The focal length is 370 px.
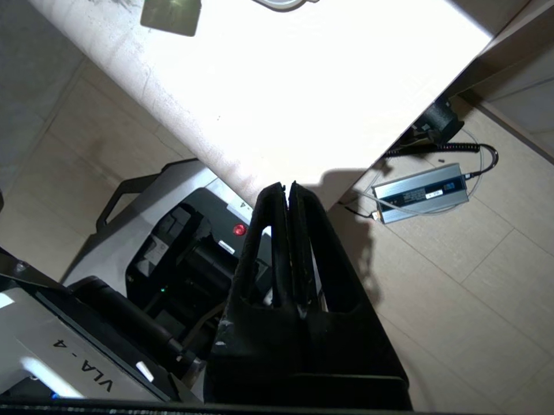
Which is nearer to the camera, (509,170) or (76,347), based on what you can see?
(76,347)

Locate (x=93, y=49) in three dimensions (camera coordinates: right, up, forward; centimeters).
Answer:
(-16.0, 13.8, 31.2)

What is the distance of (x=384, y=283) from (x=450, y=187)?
0.309 m

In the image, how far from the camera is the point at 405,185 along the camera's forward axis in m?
0.978

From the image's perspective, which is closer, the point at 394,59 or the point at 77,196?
the point at 394,59

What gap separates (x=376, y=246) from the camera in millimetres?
1038

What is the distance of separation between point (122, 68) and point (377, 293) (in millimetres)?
930

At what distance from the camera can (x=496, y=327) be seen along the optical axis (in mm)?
1014

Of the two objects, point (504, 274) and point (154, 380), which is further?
point (504, 274)

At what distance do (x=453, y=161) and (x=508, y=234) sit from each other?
0.233 m

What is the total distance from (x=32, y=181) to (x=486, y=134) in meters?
1.391

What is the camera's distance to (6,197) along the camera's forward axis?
1.238m

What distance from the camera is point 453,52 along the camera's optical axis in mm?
271

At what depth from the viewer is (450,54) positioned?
0.271 meters

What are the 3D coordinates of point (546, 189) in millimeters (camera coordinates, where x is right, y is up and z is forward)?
(660, 45, 946)

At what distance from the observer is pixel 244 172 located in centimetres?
30.0

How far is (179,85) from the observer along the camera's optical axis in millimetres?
302

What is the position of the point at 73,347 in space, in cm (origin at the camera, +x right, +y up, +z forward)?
(-16.8, -11.5, 29.3)

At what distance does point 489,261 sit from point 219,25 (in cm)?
96.1

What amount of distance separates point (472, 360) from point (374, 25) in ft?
3.424

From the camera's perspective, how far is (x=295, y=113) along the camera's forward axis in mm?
290
